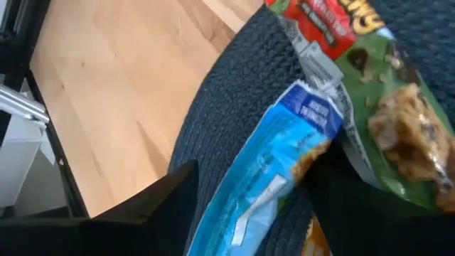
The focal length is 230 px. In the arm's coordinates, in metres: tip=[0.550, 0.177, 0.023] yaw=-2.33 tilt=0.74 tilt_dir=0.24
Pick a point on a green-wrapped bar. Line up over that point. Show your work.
Green-wrapped bar: at (387, 121)
Going straight down, the gripper lands at: (251, 168)
Gap right in the image: about 0.054 m
Gap up in the image: about 0.021 m
Image right, in the arm's axes = (cos(yaw), sin(yaw)) = (cos(-2.33), sin(-2.33)) = (-0.688, -0.725)
Image up, in the arm's axes = (-sin(yaw), cos(yaw)) = (0.725, -0.688)
Move = gap right * image right + gap up * image up = 0.054 * (-0.688, -0.725) + 0.021 * (0.725, -0.688) = (-0.022, -0.054) m
Target = tip + move = (0.550, 0.177) + (-0.022, -0.054) = (0.528, 0.123) m
Length of the move = sqrt((-0.022)^2 + (-0.054)^2) = 0.058 m
Lined up before the move (within 0.02 m)? 0.058 >= 0.02, so no
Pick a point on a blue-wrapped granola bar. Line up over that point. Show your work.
Blue-wrapped granola bar: at (274, 177)
Going straight down, the gripper lands at: (251, 168)
Gap right in the image: about 0.017 m
Gap up in the image: about 0.000 m
Image right, in the arm's axes = (cos(yaw), sin(yaw)) = (cos(-2.33), sin(-2.33)) = (-0.688, -0.725)
Image up, in the arm's axes = (-sin(yaw), cos(yaw)) = (0.725, -0.688)
Move = gap right * image right + gap up * image up = 0.017 * (-0.688, -0.725) + 0.000 * (0.725, -0.688) = (-0.012, -0.012) m
Target = tip + move = (0.550, 0.177) + (-0.012, -0.012) = (0.538, 0.165) m
Length of the move = sqrt((-0.012)^2 + (-0.012)^2) = 0.017 m
Lined up before the move (within 0.02 m)? 0.017 < 0.02, so yes
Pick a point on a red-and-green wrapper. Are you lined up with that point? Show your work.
Red-and-green wrapper: at (320, 17)
Going straight down, the gripper lands at: (251, 168)
Gap right in the image: about 0.034 m
Gap up in the image: about 0.060 m
Image right, in the arm's axes = (cos(yaw), sin(yaw)) = (cos(-2.33), sin(-2.33)) = (-0.688, -0.725)
Image up, in the arm's axes = (-sin(yaw), cos(yaw)) = (0.725, -0.688)
Move = gap right * image right + gap up * image up = 0.034 * (-0.688, -0.725) + 0.060 * (0.725, -0.688) = (0.020, -0.066) m
Target = tip + move = (0.550, 0.177) + (0.020, -0.066) = (0.570, 0.111) m
Length of the move = sqrt(0.020^2 + (-0.066)^2) = 0.069 m
Lined up (within 0.02 m)? 0.069 >= 0.02, so no
